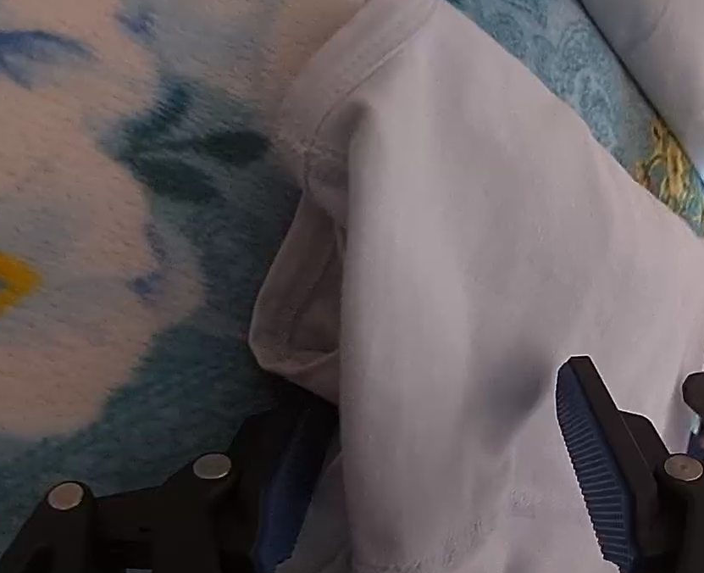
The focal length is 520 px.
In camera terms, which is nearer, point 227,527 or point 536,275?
point 227,527

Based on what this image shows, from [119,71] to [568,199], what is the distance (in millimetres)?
120

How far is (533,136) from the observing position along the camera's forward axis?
0.13 metres

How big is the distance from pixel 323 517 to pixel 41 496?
6.3 cm

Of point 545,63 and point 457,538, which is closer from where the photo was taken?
point 457,538

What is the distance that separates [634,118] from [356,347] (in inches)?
9.51

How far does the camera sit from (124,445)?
96 millimetres

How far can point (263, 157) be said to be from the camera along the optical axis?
0.367 ft

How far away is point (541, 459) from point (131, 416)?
0.11m

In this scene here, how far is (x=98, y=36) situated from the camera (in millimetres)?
86

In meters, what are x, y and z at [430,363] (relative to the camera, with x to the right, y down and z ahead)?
(0.016, 0.016, 0.104)

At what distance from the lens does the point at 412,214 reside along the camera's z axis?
0.10 m

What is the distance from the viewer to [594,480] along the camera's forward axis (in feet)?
0.30

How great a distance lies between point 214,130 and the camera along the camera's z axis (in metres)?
0.10

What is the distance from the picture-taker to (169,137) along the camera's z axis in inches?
3.85

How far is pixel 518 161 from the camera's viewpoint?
0.400ft

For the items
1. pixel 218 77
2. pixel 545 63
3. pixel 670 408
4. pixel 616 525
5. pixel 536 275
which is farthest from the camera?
pixel 670 408

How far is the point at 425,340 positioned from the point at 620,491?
48 mm

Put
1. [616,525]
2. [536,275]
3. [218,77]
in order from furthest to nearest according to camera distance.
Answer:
[536,275] > [218,77] > [616,525]

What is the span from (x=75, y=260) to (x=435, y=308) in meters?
0.07

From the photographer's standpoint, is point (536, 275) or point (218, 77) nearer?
point (218, 77)

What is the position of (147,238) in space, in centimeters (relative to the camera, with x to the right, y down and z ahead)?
(-4.1, -0.8, 9.8)

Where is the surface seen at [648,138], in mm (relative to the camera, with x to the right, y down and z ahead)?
(174, -85, 262)
